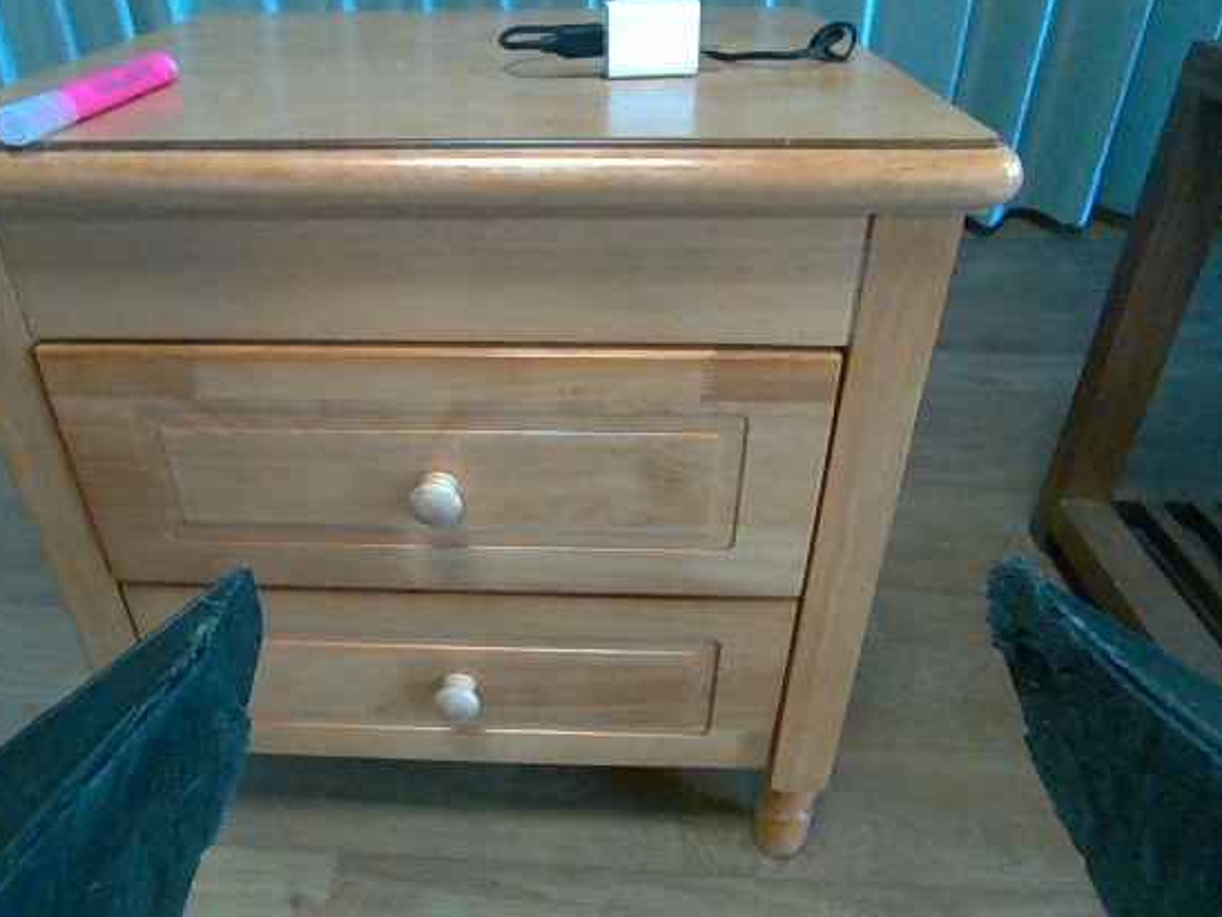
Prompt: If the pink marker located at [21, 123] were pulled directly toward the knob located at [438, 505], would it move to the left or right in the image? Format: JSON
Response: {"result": "right"}

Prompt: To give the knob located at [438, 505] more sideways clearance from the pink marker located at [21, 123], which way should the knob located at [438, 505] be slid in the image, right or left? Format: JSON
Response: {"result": "right"}

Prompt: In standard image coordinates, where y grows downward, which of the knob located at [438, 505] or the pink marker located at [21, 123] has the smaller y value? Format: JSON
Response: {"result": "the pink marker"}

